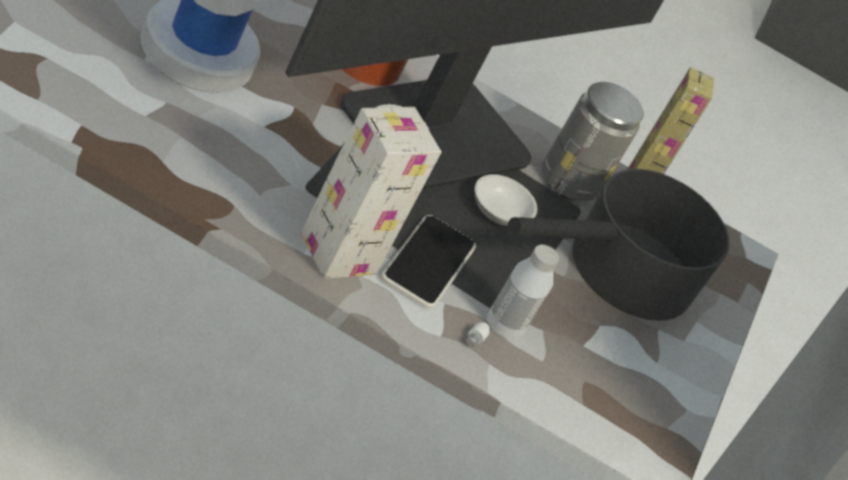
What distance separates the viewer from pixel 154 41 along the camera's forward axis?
2.45 metres

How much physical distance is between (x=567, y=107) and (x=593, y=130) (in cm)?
132.5

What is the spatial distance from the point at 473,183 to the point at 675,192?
0.25 m

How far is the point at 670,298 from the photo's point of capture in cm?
246.7

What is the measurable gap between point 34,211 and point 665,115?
1043 mm

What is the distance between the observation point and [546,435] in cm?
228.5

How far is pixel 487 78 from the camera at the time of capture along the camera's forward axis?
380.9cm

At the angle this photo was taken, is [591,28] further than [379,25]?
Yes

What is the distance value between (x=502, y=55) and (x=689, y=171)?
0.41 m

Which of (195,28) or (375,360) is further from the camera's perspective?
(375,360)

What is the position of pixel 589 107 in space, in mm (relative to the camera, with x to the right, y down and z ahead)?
(204, -163, 2523)

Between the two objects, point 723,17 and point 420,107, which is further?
point 723,17

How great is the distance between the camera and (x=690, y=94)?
2523 mm

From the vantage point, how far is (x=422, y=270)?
2378mm

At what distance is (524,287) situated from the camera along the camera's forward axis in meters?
2.31

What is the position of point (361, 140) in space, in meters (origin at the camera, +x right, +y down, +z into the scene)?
(-0.068, -0.108, 2.235)

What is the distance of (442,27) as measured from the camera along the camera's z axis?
2.41 metres
